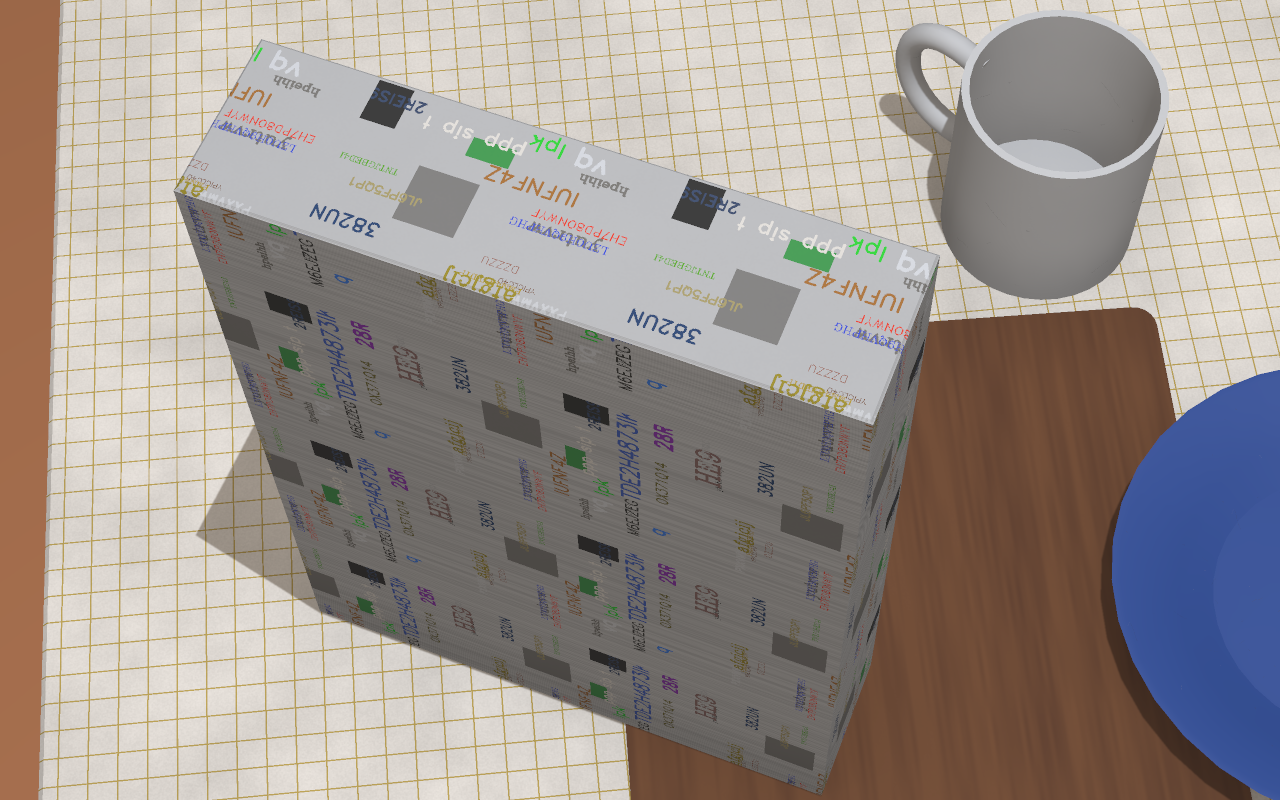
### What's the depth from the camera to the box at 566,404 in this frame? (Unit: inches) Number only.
25.6

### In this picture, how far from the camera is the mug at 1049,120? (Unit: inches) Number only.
37.6

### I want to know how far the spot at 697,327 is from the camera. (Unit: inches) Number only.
23.9

